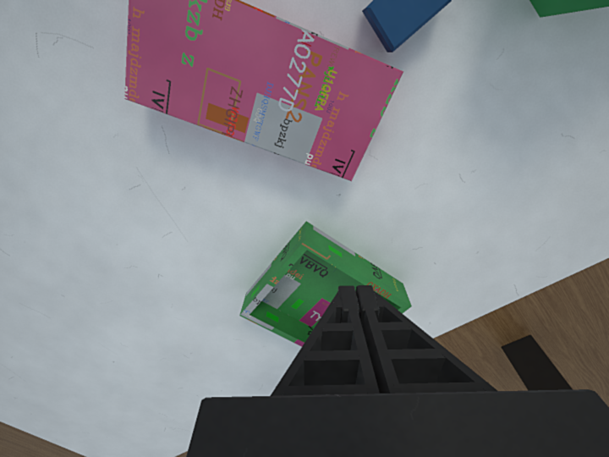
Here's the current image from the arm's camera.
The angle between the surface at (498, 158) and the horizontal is 0°.
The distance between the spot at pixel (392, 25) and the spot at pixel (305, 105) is 5.0 cm.
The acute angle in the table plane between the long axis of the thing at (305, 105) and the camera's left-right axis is 20°.
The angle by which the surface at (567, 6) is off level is 90°.
